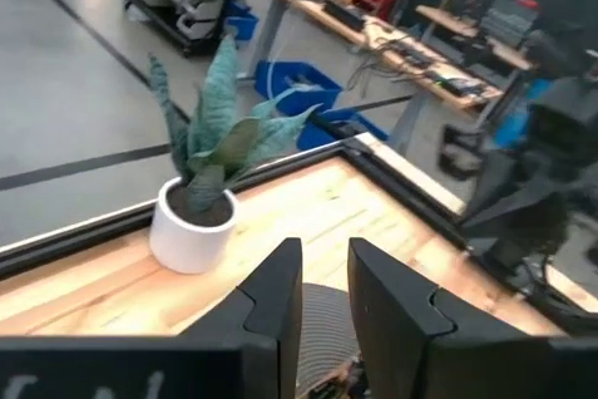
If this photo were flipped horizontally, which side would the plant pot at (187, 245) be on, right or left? right
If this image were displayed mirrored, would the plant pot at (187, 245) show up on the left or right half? right
